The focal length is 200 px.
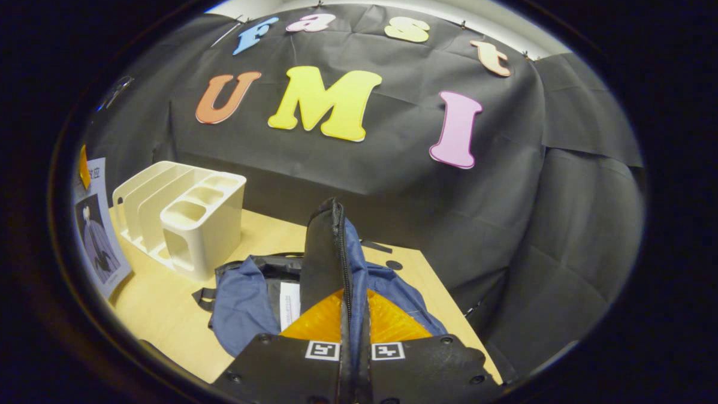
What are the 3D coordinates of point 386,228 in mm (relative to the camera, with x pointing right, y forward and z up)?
(99, 682, -104)

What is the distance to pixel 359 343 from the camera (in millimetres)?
69

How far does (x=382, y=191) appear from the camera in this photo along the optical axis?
24.70 inches

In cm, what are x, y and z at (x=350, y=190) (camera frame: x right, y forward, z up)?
(-2.5, 63.3, 4.2)

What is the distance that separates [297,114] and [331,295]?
670 millimetres

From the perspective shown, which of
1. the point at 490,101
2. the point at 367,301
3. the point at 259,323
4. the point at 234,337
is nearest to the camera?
the point at 367,301

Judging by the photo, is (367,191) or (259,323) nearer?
(259,323)

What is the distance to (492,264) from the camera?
62.1 cm

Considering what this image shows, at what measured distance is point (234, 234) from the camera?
41.5cm

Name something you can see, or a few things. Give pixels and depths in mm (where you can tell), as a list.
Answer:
- held book [96, 226]
- bookshelf [183, 217]: 277 mm
- blue schoolbag [238, 298]: 235 mm

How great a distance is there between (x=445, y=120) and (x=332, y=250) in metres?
0.606

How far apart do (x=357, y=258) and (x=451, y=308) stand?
0.413 meters

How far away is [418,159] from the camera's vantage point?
0.587 metres

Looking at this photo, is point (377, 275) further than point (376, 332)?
Yes

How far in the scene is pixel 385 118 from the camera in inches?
22.81

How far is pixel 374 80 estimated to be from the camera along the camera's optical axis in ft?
1.828

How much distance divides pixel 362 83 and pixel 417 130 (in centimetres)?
26.3

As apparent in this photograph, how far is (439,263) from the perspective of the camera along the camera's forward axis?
2.214ft
